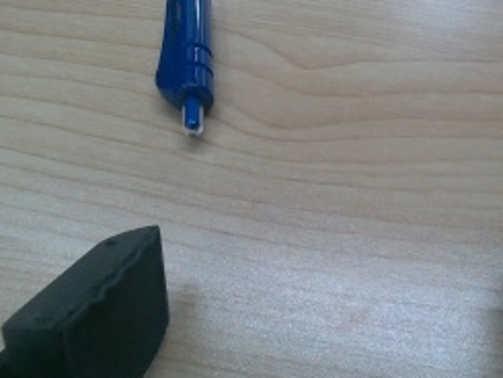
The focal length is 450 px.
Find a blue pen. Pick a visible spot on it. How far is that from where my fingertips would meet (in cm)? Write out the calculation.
Where the fingertips would meet: at (348, 249), depth ~ 11.2 cm
Blue pen: at (185, 74), depth ~ 12.5 cm
Forward = object depth - fingertip depth = 12.5 - 11.2 = 1.3 cm
Right of the fingertips ~ -4.5 cm
Down from the fingertips ~ -4.8 cm
Distance = sqrt(forward**2 + right**2 + down**2) = sqrt(1.3**2 + (-4.5)**2 + (-4.8)**2) = 6.7 cm
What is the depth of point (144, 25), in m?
0.149
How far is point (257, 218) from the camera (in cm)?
11.5
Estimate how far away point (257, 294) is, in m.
0.107
